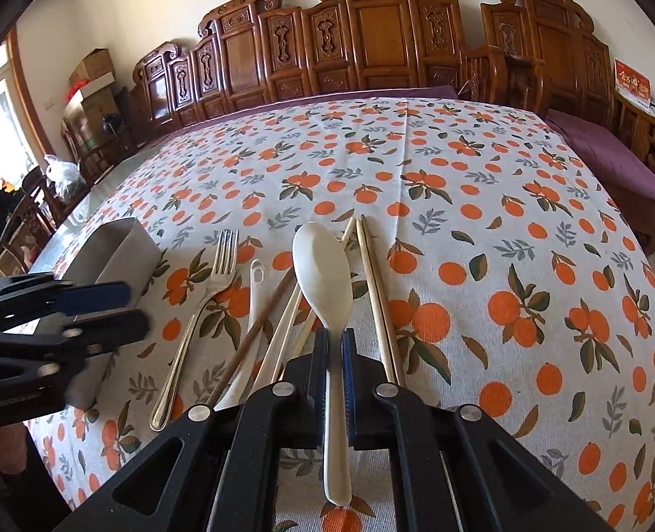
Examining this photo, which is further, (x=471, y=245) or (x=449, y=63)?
(x=449, y=63)

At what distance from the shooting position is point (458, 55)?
2.495ft

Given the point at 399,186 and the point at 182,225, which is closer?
the point at 399,186

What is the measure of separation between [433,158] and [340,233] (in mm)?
165

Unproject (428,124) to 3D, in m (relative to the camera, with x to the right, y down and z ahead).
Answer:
(0.157, -0.224, 0.362)

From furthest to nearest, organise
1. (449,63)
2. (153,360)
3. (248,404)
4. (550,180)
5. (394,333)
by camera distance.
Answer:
1. (449,63)
2. (550,180)
3. (153,360)
4. (394,333)
5. (248,404)

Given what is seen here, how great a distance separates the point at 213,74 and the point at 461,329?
1633mm

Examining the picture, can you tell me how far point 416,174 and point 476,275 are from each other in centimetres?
14.4

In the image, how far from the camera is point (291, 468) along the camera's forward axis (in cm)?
11.5

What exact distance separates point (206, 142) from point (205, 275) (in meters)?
0.456

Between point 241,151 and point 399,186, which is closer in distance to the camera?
point 399,186

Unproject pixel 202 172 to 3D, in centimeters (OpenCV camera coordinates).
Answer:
(-21.1, -15.9, 40.1)

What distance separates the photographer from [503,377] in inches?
4.83

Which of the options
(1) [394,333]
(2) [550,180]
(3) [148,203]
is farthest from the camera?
(3) [148,203]

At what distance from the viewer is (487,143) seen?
0.301m

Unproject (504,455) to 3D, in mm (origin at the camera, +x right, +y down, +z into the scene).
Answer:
(46, 50, 46)

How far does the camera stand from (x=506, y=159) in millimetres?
268

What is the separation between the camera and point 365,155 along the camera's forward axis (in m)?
0.316

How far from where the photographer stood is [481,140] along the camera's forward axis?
30.8 cm

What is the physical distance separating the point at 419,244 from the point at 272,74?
1.301m

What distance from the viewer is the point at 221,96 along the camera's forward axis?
1.189 metres

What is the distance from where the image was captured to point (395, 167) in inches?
11.28

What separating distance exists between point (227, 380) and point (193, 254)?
0.484 feet
